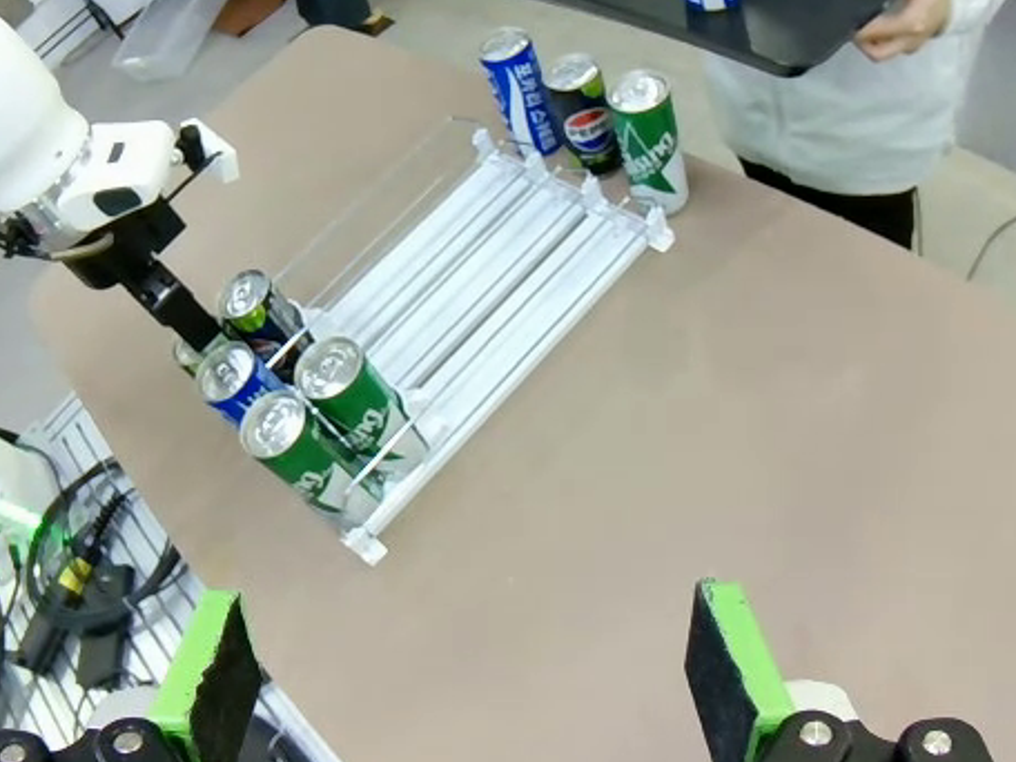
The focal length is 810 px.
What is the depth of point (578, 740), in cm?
49.2
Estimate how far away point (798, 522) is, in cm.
52.8
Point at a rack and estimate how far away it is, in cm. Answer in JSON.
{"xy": [466, 266], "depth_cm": 74.7}
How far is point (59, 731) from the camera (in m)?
0.764
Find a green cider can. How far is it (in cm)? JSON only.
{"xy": [645, 110], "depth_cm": 61.7}
